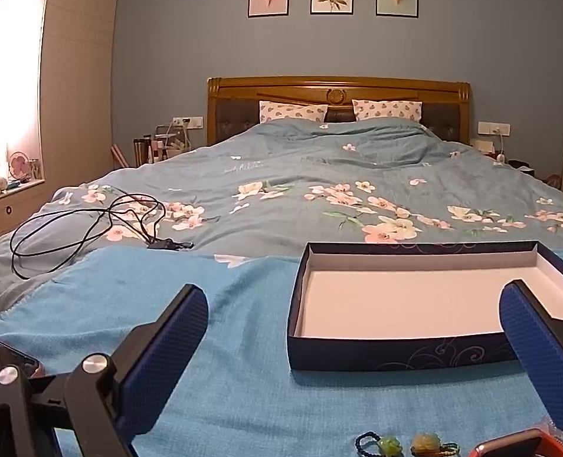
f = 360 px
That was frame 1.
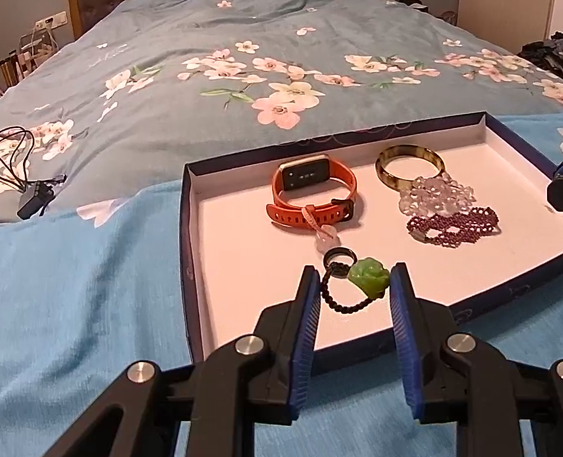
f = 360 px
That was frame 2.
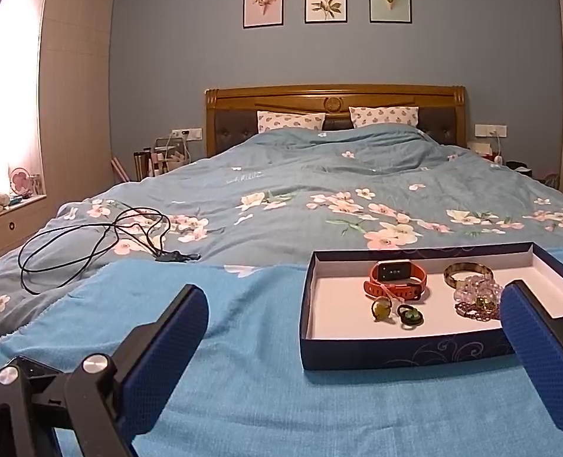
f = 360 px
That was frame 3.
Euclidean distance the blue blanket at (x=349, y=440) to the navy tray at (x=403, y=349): 3.6 inches
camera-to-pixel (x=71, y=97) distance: 87.7 inches
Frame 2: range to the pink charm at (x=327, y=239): 9.7 inches
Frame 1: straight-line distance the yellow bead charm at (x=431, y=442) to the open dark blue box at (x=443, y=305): 7.2 inches
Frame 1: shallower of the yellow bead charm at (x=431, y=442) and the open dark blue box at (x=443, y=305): the yellow bead charm
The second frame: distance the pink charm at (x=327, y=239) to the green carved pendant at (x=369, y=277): 4.8 inches
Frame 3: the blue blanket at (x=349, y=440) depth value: 8.3 inches
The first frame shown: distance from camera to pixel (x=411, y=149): 69.7 inches
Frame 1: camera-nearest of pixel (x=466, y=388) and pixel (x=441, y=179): pixel (x=466, y=388)
